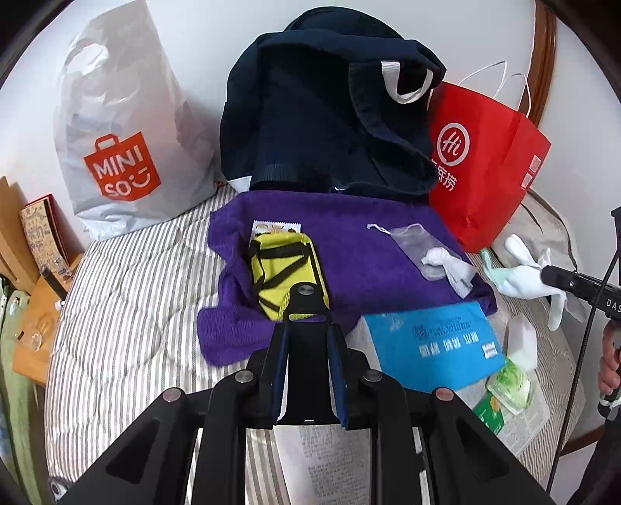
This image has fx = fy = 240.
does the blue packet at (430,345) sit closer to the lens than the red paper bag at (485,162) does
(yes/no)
Yes.

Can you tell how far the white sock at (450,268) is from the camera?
About 29.4 cm.

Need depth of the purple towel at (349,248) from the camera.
About 32.0 cm.

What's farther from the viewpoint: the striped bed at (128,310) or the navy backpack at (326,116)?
The navy backpack.

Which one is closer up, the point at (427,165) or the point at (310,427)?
The point at (310,427).

